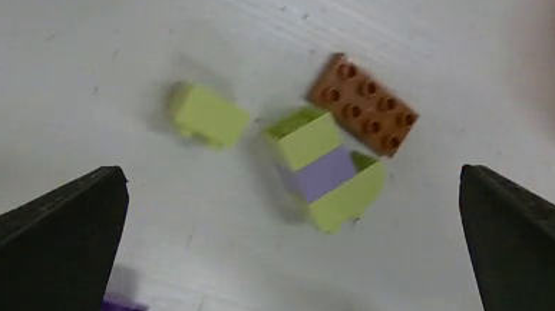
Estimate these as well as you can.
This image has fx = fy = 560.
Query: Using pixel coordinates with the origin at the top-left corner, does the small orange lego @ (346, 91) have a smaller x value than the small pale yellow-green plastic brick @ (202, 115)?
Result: No
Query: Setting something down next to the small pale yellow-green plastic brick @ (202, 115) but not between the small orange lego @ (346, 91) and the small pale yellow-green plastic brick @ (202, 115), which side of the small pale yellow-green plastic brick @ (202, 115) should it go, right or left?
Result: Left
